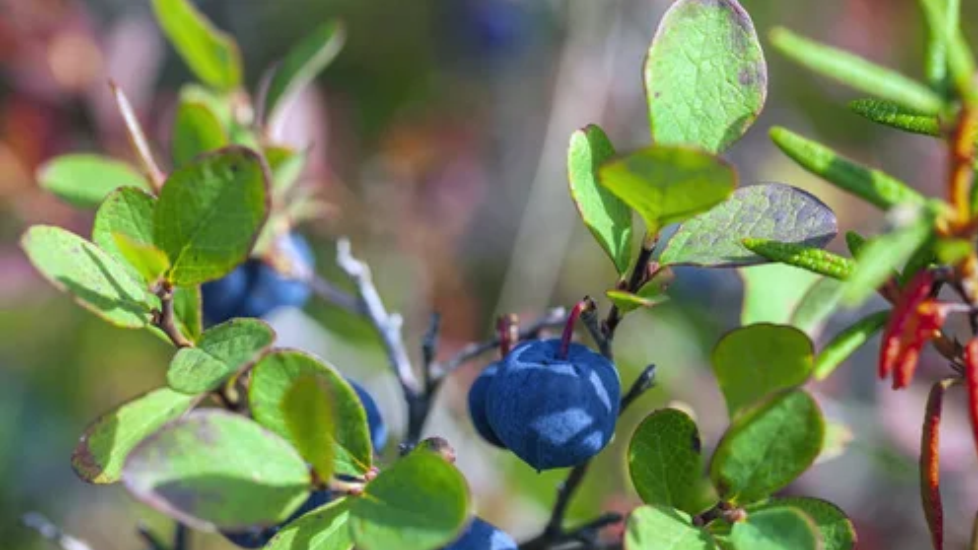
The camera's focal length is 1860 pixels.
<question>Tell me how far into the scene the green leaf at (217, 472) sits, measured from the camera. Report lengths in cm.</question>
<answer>11.9 centimeters</answer>
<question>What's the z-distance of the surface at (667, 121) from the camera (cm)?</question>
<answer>13.2 centimeters</answer>
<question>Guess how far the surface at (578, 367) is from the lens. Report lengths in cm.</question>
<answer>14.1 centimeters</answer>
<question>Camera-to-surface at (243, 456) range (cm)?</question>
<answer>12.0 centimeters</answer>
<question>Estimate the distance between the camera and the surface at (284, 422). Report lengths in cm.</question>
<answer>12.5 centimeters</answer>
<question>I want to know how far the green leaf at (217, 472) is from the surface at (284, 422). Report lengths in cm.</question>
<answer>0.8 centimeters</answer>
